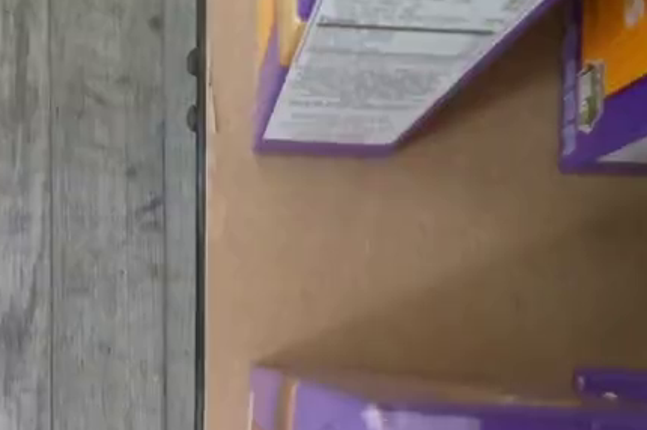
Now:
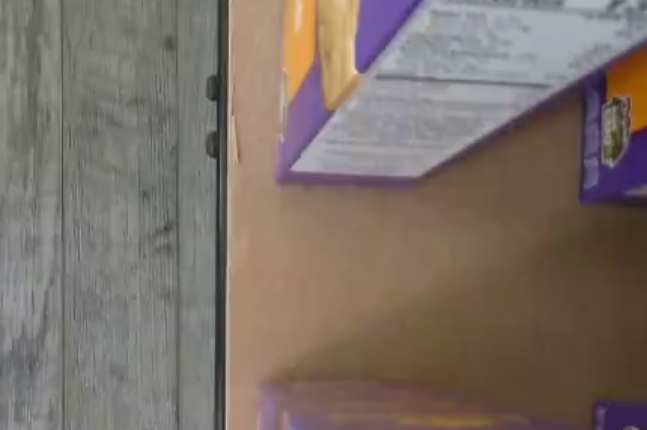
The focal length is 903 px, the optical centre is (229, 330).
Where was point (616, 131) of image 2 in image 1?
[590, 97]
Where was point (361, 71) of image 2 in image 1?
[304, 19]
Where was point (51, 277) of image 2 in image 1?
[40, 253]
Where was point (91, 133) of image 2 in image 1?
[78, 111]
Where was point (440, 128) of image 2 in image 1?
[397, 85]
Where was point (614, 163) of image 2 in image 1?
[590, 128]
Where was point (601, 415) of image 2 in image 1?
[581, 382]
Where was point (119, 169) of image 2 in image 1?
[106, 146]
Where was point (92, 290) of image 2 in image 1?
[80, 266]
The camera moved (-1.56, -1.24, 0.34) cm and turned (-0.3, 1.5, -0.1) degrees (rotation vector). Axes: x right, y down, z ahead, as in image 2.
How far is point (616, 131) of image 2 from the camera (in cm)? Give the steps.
Same point in image 1: (590, 97)
Lens distortion: small
Without the rotation = (590, 97) rotated by (0.3, -1.5, 0.1) degrees = (564, 95)
Parallax in x = 564 − 616 = -52 px
Pixels from centre = 564 − 229 = 335 px
Depth = (focal length × move right − pixels from centre × move ahead) / parallax = (903 × (-1.56) − 335 × 0.34) / (-52) = (-1408.68 − 113.9) / (-52) = -1522.58 / (-52) = 29.3 cm
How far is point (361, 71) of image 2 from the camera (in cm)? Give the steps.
Same point in image 1: (304, 19)
Lens distortion: small
Without the rotation = (304, 19) rotated by (0.3, -1.5, 0.1) degrees = (281, 14)
Parallax in x = 281 − 361 = -80 px
Pixels from centre = 281 − 229 = 52 px
Depth = (focal length × move right − pixels from centre × move ahead) / parallax = (903 × (-1.56) − 52 × 0.34) / (-80) = (-1408.68 − 17.68) / (-80) = -1426.36 / (-80) = 17.8 cm
